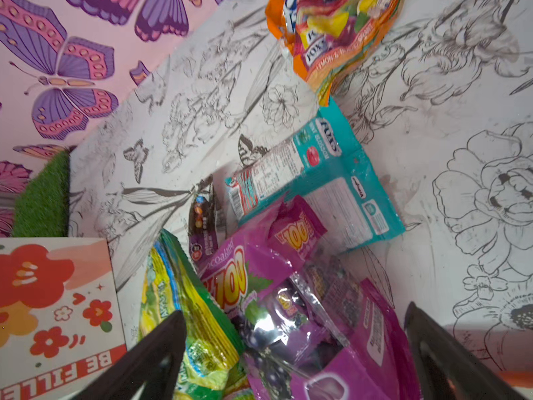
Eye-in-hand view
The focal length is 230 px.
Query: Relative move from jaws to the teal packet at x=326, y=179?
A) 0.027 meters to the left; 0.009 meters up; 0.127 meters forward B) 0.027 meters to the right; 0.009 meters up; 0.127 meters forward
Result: B
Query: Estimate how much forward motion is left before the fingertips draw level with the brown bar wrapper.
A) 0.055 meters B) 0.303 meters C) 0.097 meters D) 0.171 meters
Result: D
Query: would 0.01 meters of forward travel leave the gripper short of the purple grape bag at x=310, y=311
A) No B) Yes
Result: B
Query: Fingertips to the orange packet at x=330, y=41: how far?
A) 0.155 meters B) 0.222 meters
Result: B
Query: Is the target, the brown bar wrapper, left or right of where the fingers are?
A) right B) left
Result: B
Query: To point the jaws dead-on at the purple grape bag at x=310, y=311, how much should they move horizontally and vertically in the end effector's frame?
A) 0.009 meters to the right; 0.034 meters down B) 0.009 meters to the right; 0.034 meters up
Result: A
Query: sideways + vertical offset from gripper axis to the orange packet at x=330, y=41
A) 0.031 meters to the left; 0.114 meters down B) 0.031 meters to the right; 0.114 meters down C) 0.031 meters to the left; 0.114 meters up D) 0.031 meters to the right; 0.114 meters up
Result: D
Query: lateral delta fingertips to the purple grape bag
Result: 0.009 meters to the right.
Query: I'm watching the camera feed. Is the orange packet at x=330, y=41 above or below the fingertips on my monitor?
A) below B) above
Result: B
